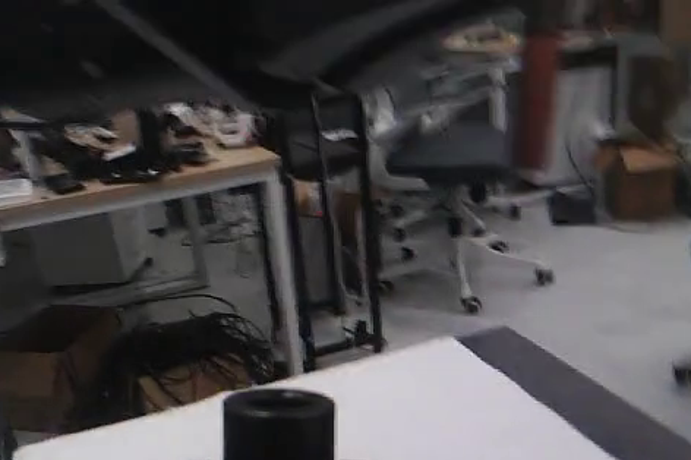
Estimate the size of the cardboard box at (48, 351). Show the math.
Physical size ~ 40.0 cm
Edge pixels: (6, 416), (77, 307)
Apparent size = sqrt((77 - 6)**2 + (416 - 307)**2) = 130 px
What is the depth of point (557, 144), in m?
3.520
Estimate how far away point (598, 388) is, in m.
0.730
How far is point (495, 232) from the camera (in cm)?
321.4
